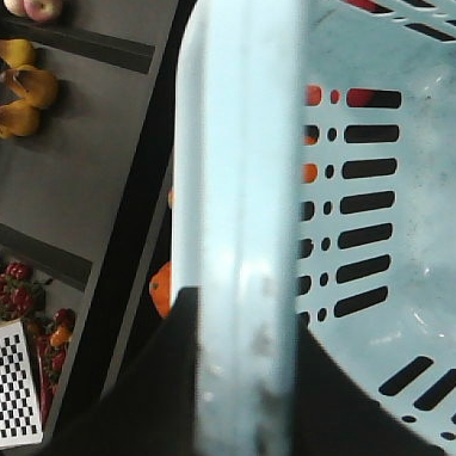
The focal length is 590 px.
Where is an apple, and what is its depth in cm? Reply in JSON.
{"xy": [43, 0], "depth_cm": 120.3}
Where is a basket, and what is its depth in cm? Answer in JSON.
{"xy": [451, 238], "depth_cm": 29.8}
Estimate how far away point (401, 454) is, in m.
0.066
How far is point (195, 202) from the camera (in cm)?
18.5
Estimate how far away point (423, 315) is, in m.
0.305
